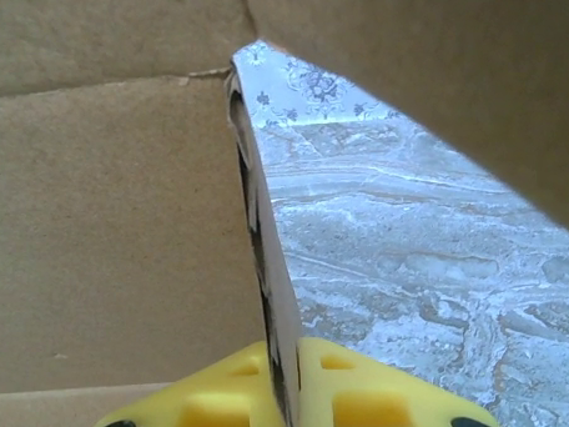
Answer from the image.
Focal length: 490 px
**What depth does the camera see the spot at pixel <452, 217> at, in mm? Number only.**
321

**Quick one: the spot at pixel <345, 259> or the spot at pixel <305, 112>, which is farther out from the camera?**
spot at pixel <305, 112>

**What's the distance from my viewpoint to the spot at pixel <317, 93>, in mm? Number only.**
444

